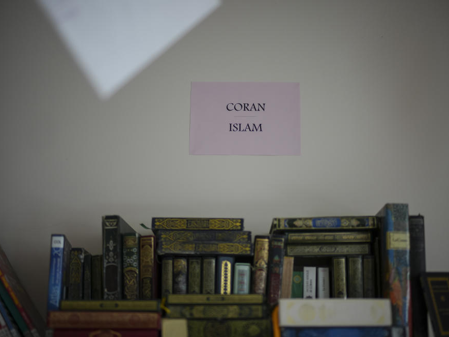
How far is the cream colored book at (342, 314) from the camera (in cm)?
108.5
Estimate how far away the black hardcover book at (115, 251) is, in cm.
117.9
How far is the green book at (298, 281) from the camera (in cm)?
126.3
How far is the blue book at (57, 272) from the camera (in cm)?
117.1
